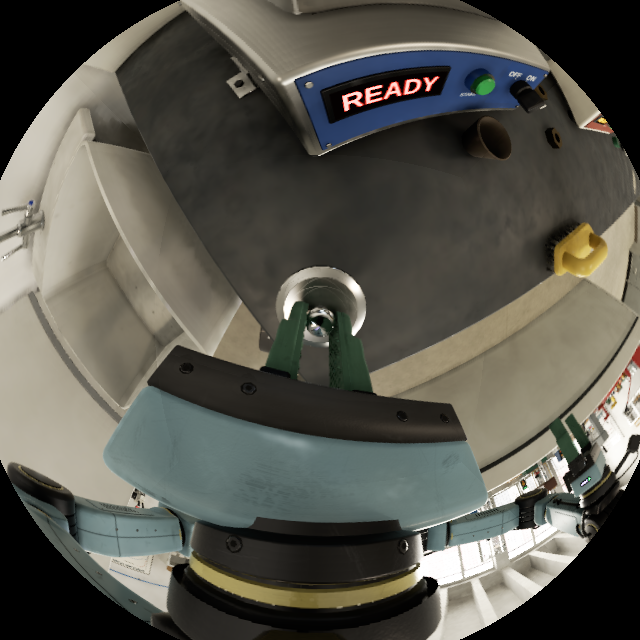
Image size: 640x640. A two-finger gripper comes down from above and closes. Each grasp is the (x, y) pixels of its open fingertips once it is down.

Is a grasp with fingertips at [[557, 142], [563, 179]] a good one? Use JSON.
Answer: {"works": false, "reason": "finger_hits_object"}

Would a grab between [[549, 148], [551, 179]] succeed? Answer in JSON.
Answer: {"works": false, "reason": "misses"}

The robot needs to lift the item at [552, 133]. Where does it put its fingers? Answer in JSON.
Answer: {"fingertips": [[545, 121], [557, 155]]}

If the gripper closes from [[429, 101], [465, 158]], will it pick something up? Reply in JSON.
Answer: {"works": false, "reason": "finger_hits_object"}

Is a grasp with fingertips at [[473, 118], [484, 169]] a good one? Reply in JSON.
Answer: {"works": true}

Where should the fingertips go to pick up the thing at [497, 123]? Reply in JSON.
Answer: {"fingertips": [[462, 114], [490, 171]]}

